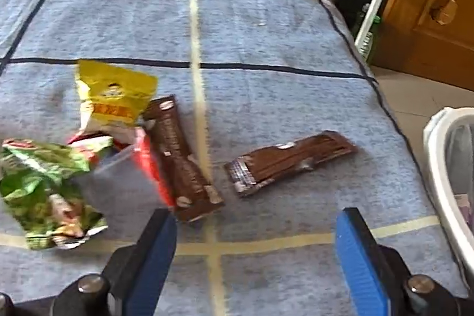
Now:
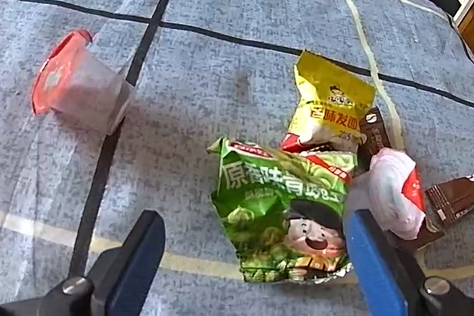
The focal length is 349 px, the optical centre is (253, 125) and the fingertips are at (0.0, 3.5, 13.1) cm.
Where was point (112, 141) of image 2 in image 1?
out of view
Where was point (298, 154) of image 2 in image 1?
[71, 144]
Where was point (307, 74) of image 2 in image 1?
[87, 78]
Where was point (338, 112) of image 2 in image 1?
[106, 104]
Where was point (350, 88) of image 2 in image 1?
[129, 82]
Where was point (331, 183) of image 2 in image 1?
[81, 164]
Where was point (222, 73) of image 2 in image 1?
[42, 92]
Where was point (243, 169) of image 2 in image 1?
[15, 159]
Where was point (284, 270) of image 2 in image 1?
[50, 237]
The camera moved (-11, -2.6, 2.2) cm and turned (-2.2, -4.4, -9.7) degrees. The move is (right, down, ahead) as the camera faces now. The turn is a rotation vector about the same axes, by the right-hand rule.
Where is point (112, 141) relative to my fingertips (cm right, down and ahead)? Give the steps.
Same point in image 1: out of view, so can't triangulate
Depth by eye ≈ 16.2 cm
Right of the camera ≈ -6.9 cm
Down from the camera ≈ 0.8 cm
From the fingertips = (right, down, depth) − fingertips = (-6.9, 0.8, 16.2) − (0.0, 3.5, 13.1) = (-6.9, -2.7, 3.1) cm
Would the fingertips close on that exact spot? no
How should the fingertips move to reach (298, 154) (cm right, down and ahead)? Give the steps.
Same point in image 1: (71, 144)
Lens distortion: too large to triangulate
Depth by eye ≈ 16.6 cm
Right of the camera = (x − centre x) × depth / focal length = (298 − 253) × 16.6 / 349 = 2.1 cm
Down from the camera = (y − centre y) × depth / focal length = (154 − 125) × 16.6 / 349 = 1.4 cm
From the fingertips = (right, down, depth) − fingertips = (2.1, 1.4, 16.6) − (0.0, 3.5, 13.1) = (2.1, -2.1, 3.5) cm
Would the fingertips close on that exact spot? no
